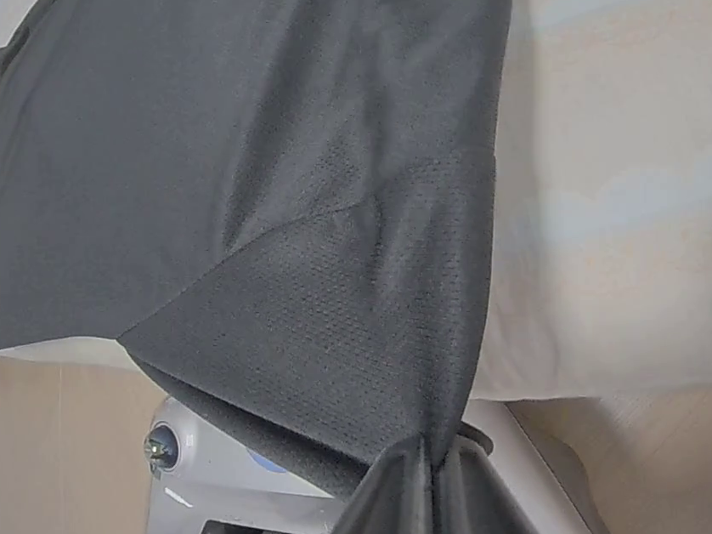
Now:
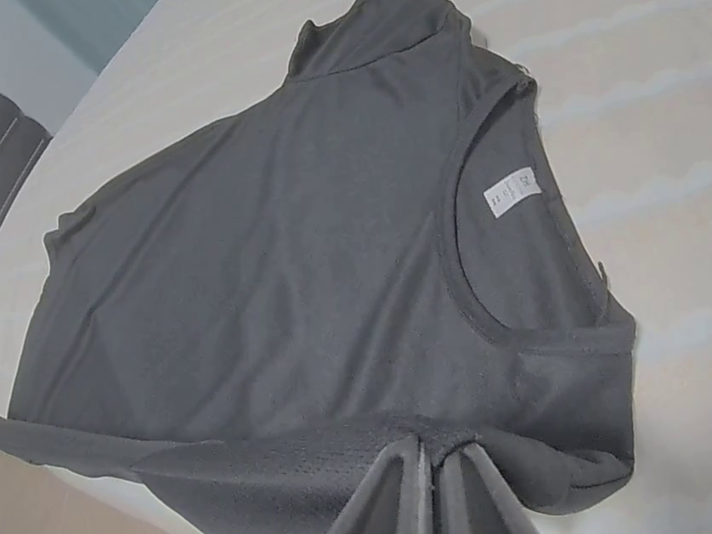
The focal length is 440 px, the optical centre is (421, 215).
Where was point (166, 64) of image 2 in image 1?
out of view
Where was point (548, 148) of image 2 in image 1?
out of view
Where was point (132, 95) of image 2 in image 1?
out of view
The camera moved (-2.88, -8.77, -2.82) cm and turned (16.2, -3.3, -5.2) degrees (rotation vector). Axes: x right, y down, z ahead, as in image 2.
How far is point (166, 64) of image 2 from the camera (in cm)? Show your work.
In image 1: out of view, so can't triangulate
Estimated depth ≈ 68.8 cm
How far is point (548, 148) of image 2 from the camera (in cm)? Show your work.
In image 1: out of view, so can't triangulate
Estimated depth ≈ 26.5 cm
